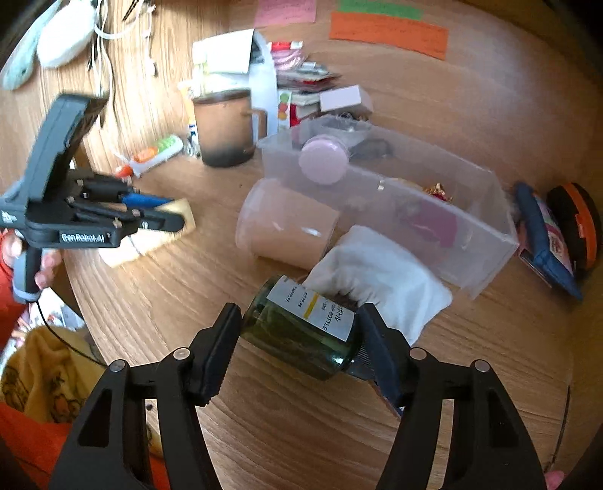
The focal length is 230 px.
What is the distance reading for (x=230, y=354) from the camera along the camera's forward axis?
9.2 centimetres

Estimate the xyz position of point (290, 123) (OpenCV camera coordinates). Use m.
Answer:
(-0.012, -0.208, 0.340)

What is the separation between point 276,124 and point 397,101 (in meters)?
0.214

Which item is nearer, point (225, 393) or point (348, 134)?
point (225, 393)

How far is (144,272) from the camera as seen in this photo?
0.621ft

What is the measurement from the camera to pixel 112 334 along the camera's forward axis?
5.54 inches

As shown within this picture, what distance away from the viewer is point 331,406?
0.122m

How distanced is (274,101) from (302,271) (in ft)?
0.919

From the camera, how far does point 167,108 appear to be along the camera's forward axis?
1.155ft

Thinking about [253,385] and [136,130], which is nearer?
[253,385]

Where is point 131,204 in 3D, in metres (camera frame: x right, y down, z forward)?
(-0.158, -0.044, 0.177)

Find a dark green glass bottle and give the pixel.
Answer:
(302,332)

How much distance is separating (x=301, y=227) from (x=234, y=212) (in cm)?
12.0

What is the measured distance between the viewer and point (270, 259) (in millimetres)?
207

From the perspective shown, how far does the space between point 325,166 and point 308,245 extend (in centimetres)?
7.4

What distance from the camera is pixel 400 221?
0.183m

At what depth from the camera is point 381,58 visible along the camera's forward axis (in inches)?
10.87

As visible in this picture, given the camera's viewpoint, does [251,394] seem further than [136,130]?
No
